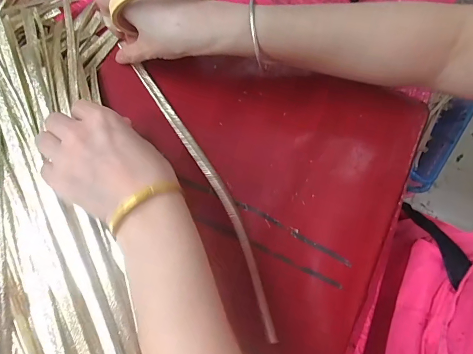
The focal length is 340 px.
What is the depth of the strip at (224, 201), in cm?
29.9
